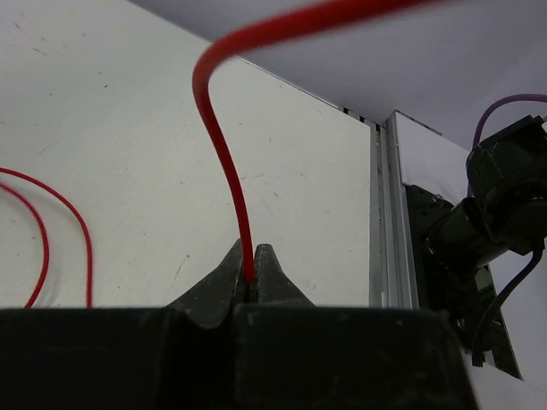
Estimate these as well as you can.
1. What is the depth value of the metal rail located at <388, 217>? (Unit: centimeters)
about 41.4 centimeters
2. For this image, determine the depth of the spot at pixel <153, 9>. (Unit: centimeters)
about 52.5 centimeters
3. Out of the spot at pixel <121, 284> and the spot at pixel <57, 114>, which one is the farther away?
the spot at pixel <57, 114>
4. How much distance separates the camera from the spot at pixel <139, 15>? (Unit: centimeters)
about 45.0 centimeters
5. Tell me the distance from the viewpoint to the spot at pixel <261, 177>. (Unit: centimeters)
about 34.6 centimeters
